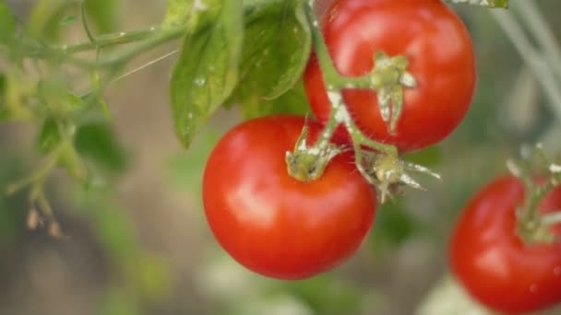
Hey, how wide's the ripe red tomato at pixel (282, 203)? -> 6.5cm
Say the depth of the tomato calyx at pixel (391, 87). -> 51.7cm
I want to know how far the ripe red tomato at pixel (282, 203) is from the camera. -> 53.6cm
